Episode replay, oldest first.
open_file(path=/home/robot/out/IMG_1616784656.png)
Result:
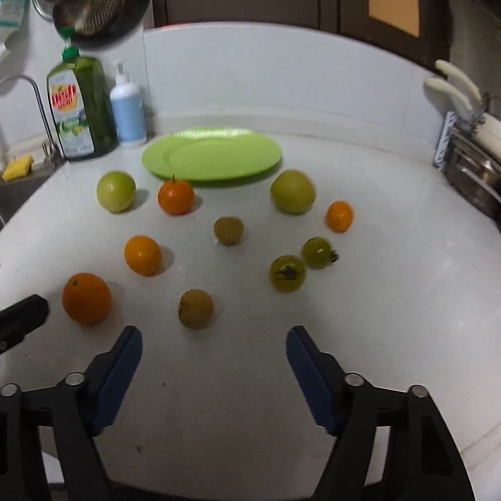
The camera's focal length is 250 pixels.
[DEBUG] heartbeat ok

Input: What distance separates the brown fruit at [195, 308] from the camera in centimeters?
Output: 16.7 centimeters.
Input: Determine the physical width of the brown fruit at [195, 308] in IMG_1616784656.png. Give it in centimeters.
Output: 2.5 centimeters.
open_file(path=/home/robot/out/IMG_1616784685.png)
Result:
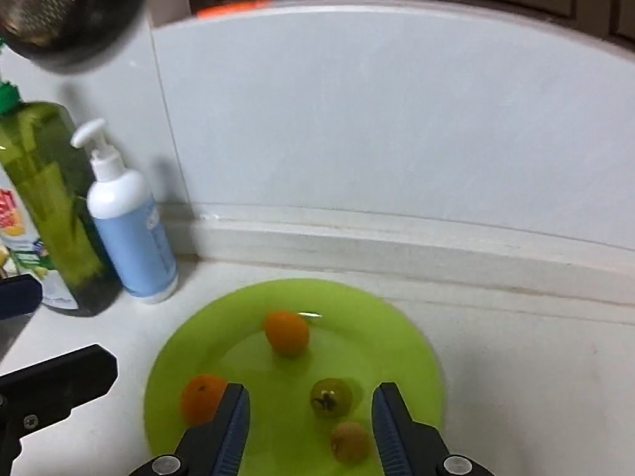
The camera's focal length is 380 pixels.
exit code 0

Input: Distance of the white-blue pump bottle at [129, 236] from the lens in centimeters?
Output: 30.2 centimeters.
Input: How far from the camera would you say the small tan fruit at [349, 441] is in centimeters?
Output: 22.6 centimeters.
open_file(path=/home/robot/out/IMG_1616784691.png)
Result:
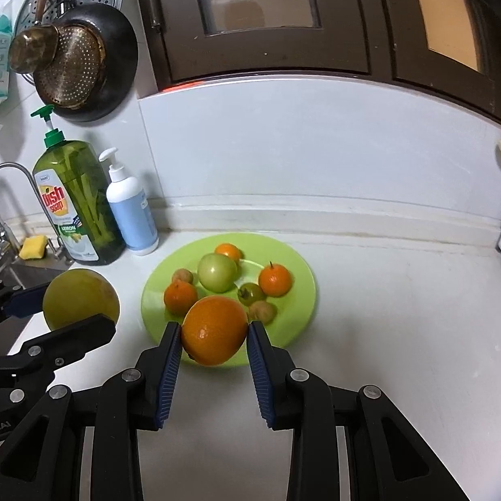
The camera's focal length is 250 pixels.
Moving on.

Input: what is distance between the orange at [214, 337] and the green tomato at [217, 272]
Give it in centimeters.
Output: 19.2 centimeters.
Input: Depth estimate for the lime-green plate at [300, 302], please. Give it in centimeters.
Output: 27.4 centimeters.
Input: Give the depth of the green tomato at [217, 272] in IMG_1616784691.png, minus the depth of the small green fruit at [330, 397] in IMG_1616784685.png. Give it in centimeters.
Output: 5.1 centimeters.
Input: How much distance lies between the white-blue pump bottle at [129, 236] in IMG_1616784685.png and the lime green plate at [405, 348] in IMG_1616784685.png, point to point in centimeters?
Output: 24.8 centimeters.
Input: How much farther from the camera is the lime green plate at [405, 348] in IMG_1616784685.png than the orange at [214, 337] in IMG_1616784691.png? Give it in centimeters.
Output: 18.1 centimeters.
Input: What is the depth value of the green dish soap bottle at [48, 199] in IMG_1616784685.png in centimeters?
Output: 26.6 centimeters.
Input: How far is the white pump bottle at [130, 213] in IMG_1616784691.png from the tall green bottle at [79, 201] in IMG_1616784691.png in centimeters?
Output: 8.4 centimeters.
